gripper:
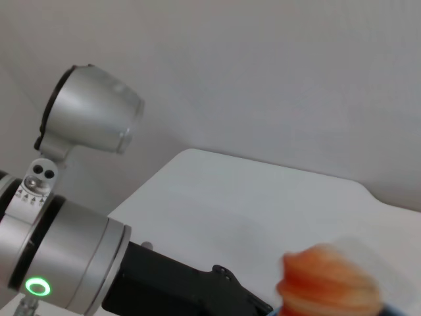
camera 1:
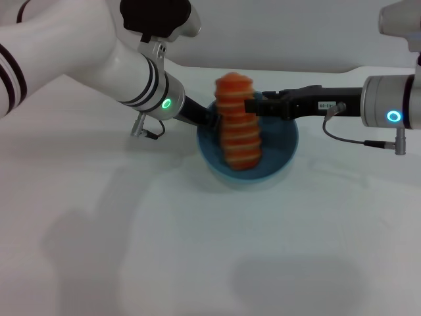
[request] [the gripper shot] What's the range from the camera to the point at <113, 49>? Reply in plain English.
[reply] From where the picture was taken, the point at <113, 49> is about 643 millimetres away.
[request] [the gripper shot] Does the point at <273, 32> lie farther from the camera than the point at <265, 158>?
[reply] Nope.
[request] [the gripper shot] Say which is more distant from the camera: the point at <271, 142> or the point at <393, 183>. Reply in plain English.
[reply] Comparing the point at <271, 142> with the point at <393, 183>, the object at greater depth is the point at <271, 142>.
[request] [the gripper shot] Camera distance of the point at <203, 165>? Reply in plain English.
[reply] The depth of the point at <203, 165> is 686 millimetres.
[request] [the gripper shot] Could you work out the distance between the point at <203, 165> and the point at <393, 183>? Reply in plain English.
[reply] A string stretched from the point at <203, 165> to the point at <393, 183> would measure 327 millimetres.
